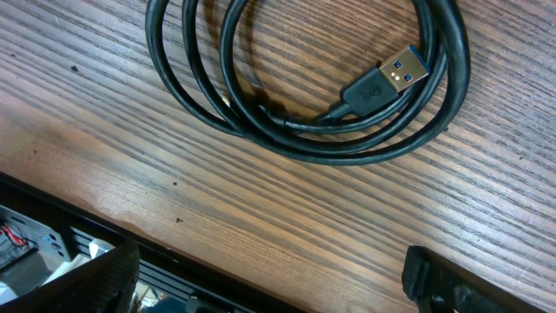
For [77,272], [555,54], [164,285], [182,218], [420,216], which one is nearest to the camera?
[77,272]

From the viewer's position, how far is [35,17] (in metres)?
0.144

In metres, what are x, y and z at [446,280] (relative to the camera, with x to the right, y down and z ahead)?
(0.046, 0.034, 0.076)

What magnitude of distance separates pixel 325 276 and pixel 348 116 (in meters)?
0.145

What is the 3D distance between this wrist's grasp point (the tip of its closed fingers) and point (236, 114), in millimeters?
67

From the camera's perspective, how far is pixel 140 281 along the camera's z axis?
11.49 inches

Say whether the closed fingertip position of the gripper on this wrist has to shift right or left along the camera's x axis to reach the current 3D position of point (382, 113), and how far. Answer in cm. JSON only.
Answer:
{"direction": "right", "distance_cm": 4.4}

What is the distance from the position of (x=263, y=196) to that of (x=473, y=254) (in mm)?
126

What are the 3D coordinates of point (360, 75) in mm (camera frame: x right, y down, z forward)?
(33, -31, 108)

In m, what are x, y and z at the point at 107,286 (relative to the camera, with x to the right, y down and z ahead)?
(-0.047, 0.036, 0.078)

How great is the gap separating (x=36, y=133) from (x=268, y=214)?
7.29 inches

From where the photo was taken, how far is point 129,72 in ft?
0.487

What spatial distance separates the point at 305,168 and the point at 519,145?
9.4 cm

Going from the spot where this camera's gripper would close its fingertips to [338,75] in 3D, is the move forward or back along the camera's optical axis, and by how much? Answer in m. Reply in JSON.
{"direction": "forward", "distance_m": 0.023}

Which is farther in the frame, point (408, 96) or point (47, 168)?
point (47, 168)

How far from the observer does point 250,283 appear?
0.862ft

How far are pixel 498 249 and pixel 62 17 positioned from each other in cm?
25.7

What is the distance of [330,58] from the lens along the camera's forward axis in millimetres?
114

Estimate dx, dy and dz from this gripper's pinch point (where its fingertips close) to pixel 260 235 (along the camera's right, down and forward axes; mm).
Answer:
(-11, 24, 113)

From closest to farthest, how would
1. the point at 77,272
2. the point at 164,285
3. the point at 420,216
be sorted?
the point at 77,272, the point at 420,216, the point at 164,285

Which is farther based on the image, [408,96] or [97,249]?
[97,249]

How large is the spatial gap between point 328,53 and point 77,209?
0.279 metres

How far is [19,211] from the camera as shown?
252 mm

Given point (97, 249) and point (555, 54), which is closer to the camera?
point (555, 54)

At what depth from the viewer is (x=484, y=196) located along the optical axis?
133 millimetres

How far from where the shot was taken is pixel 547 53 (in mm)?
93

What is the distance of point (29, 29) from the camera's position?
0.493 feet
